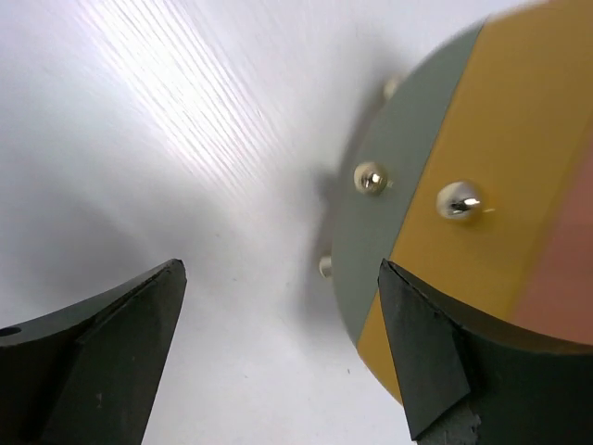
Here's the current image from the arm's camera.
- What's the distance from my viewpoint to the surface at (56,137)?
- 220 millimetres
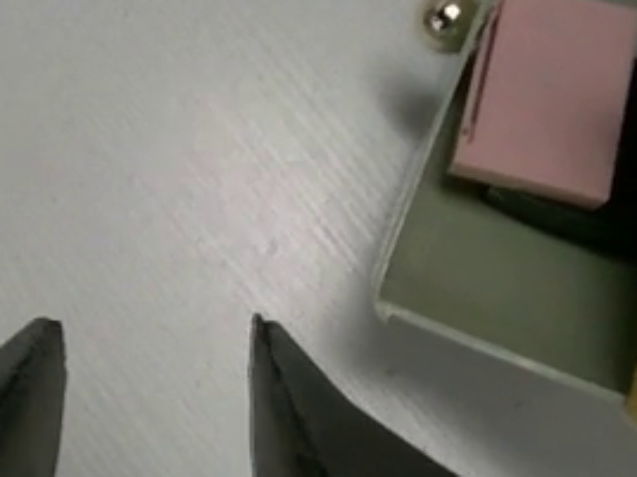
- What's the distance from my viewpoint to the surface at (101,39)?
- 378 millimetres
